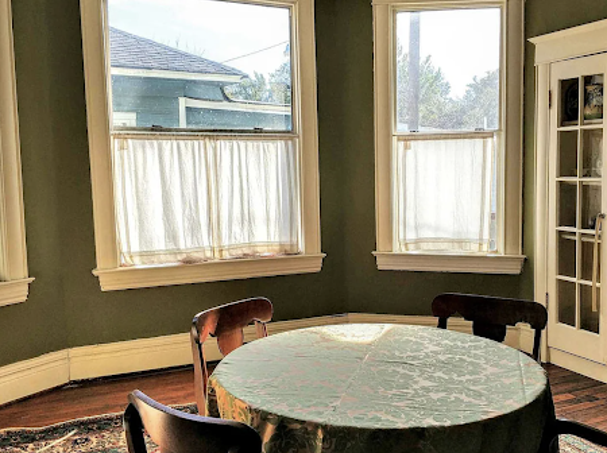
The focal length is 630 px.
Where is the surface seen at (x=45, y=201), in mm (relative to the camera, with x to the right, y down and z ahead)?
(-1580, -153, 4009)

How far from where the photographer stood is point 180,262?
4.36 m

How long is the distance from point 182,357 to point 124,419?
2.87 m

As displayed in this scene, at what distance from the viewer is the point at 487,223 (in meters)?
4.47

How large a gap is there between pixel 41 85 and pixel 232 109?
47.3 inches

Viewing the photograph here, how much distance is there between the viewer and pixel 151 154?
4218 millimetres

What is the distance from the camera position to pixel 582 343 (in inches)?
160

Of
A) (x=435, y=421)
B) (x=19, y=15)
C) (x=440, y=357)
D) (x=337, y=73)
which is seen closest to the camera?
(x=435, y=421)

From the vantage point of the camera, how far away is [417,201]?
15.3 ft

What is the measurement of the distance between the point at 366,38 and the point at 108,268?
7.95ft

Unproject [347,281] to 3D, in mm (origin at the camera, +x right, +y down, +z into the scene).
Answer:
(342, 423, 4894)

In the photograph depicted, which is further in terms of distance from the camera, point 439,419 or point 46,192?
point 46,192

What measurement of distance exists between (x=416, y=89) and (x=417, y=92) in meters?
0.02

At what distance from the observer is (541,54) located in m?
4.19

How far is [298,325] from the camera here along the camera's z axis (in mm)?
4716

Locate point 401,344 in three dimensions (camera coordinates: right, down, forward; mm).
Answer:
(361, 434, 2311)

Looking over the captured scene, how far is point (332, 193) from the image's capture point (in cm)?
479

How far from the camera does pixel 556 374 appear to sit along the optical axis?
4117 mm

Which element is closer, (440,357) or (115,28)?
(440,357)

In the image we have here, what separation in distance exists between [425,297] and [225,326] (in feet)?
8.17

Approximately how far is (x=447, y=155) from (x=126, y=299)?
243 centimetres

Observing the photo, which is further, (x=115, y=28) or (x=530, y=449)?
(x=115, y=28)

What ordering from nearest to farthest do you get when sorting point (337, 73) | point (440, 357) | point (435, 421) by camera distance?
1. point (435, 421)
2. point (440, 357)
3. point (337, 73)
